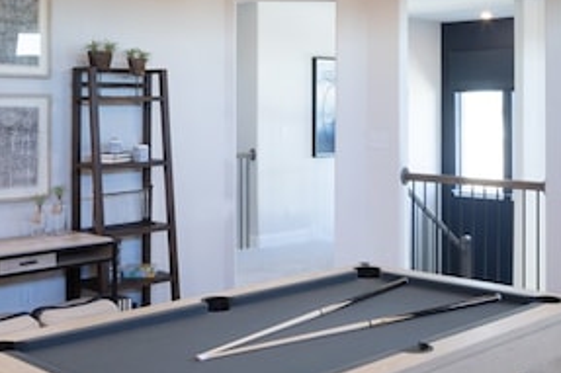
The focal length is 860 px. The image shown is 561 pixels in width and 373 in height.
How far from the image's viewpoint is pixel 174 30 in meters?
6.04

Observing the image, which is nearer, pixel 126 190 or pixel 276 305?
pixel 276 305

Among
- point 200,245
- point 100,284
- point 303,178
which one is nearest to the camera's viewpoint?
point 100,284

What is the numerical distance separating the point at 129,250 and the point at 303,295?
2.65 meters

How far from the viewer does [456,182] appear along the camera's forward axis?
5977 mm

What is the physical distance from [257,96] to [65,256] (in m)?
4.42

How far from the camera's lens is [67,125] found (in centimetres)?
542

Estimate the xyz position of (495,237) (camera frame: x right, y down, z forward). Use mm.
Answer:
(2405, 570, 9529)

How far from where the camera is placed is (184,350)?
2.64 metres

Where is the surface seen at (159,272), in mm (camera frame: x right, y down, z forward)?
(-779, 557, 5549)

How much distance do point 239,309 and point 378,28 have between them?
358 centimetres

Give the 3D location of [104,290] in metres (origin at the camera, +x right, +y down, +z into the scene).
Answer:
(-1.03, 0.61, 5.08)

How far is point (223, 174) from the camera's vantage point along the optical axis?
20.8 ft

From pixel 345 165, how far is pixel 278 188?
2.91 m

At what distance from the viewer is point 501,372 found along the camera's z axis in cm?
272

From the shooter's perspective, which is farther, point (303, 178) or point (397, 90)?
point (303, 178)

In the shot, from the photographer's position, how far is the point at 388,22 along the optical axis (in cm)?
624

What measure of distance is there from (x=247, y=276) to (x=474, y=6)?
3.47m

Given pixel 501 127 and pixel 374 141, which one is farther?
pixel 501 127

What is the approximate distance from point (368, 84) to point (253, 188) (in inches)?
116

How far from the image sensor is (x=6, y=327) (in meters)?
3.30

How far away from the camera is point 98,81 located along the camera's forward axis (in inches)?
216

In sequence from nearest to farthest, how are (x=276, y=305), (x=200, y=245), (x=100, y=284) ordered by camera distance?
(x=276, y=305)
(x=100, y=284)
(x=200, y=245)
